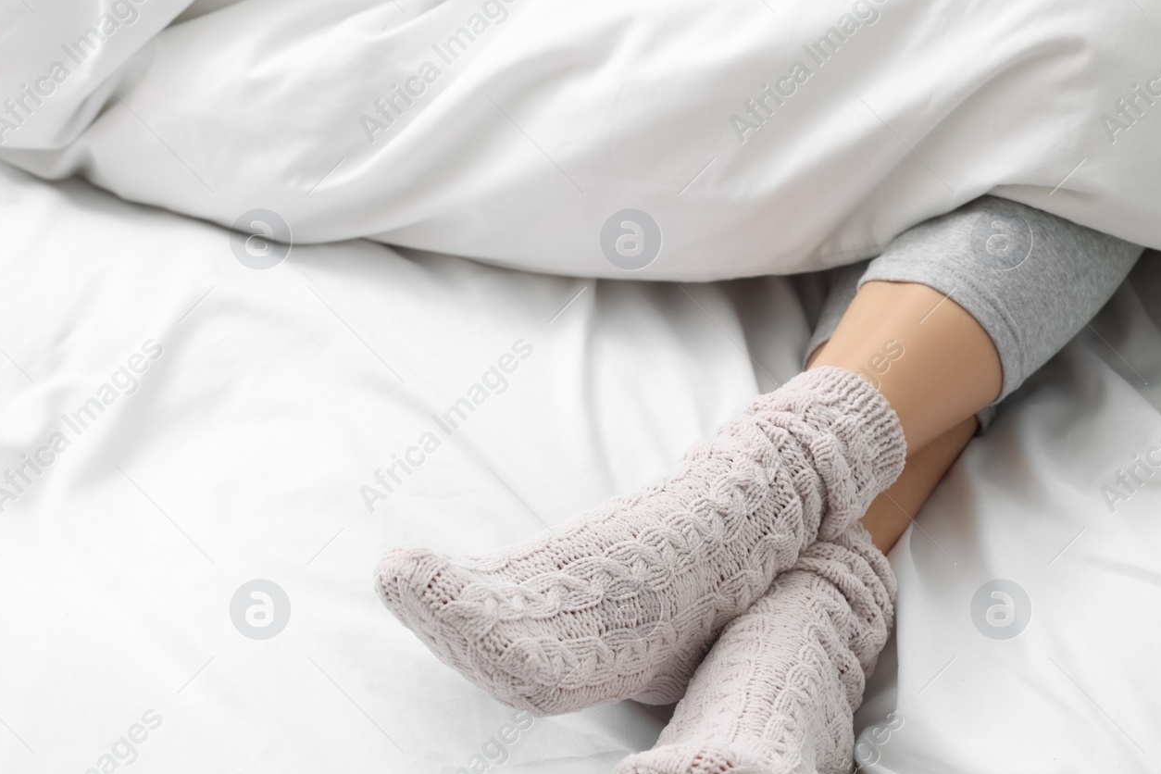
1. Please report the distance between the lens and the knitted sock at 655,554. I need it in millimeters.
898mm
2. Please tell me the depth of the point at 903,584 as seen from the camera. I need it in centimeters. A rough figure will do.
101cm
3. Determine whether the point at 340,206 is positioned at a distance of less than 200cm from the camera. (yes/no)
yes
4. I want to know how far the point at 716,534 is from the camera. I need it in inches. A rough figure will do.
36in
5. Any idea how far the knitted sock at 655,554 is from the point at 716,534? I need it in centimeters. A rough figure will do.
4cm
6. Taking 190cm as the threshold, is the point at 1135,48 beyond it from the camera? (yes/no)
no
